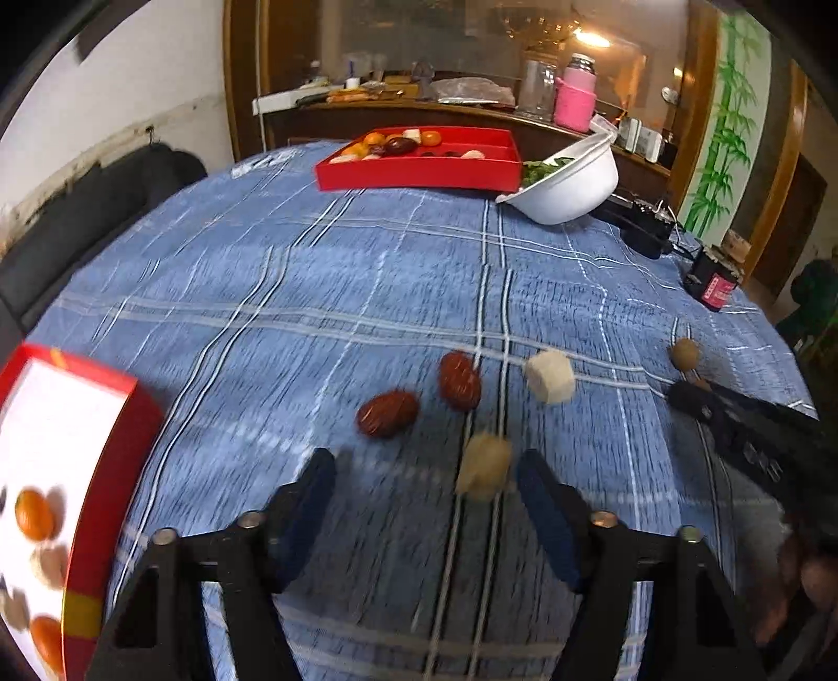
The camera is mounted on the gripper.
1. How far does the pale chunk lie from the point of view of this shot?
around 0.117 m
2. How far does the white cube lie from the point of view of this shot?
around 0.140 m
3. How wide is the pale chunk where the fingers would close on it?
around 0.019 m
